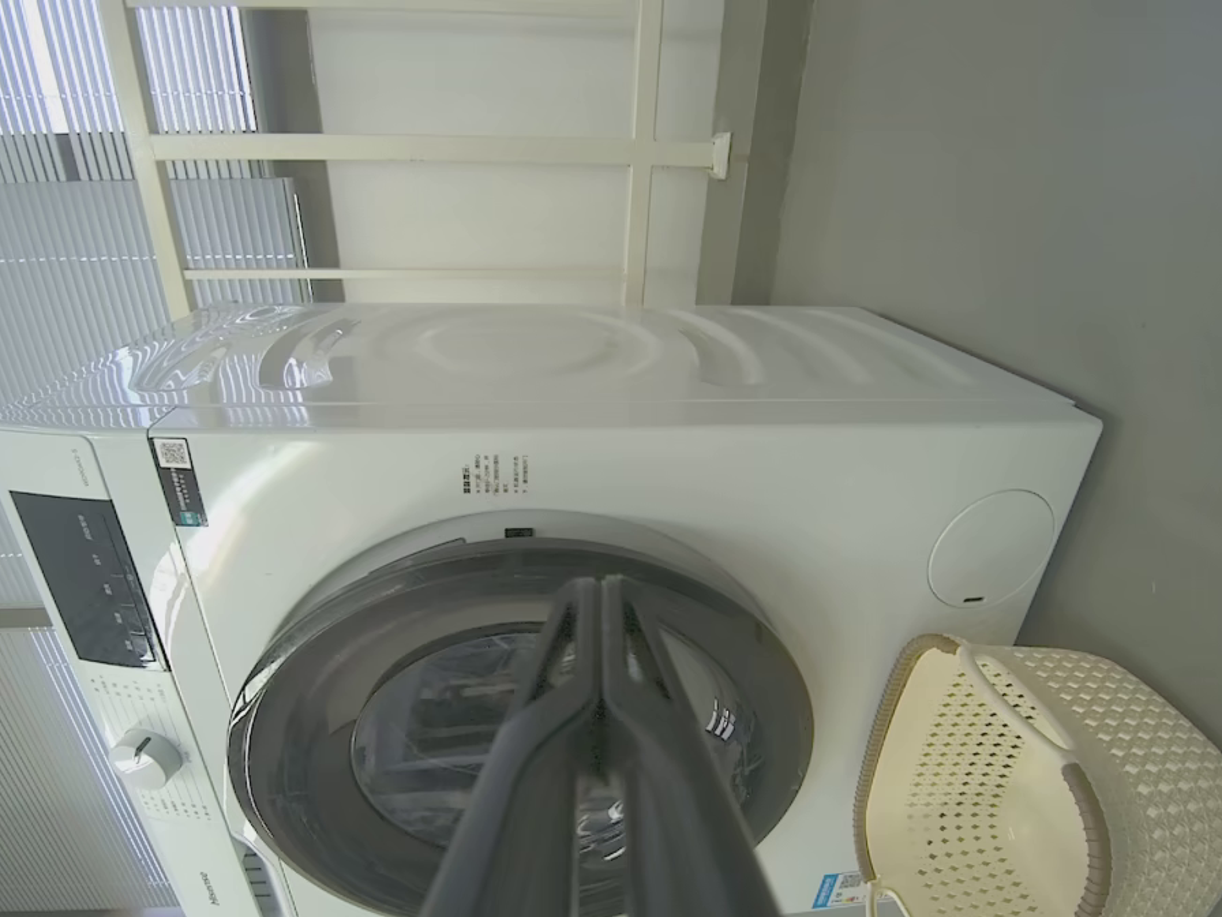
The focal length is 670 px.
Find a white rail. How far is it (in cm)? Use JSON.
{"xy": [637, 152], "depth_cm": 95.9}
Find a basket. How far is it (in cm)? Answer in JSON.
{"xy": [1031, 820], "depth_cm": 55.4}
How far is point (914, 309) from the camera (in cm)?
66.6
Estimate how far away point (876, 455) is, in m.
0.436
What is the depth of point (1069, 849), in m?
0.520
